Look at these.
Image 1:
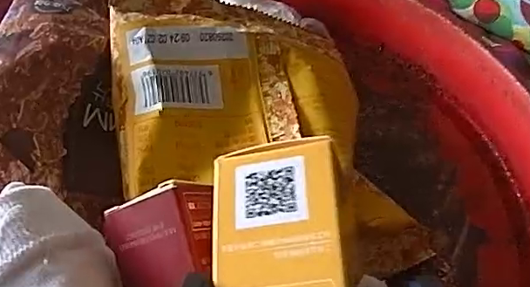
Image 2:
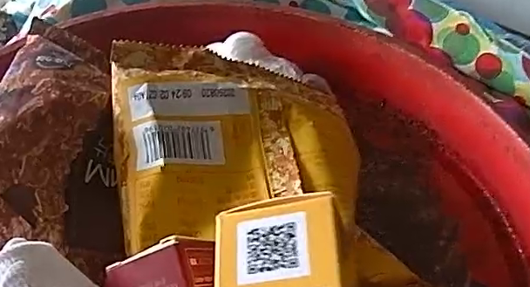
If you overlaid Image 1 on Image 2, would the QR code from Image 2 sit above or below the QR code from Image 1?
Below

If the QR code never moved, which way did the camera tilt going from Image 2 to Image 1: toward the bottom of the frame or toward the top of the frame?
Toward the bottom of the frame

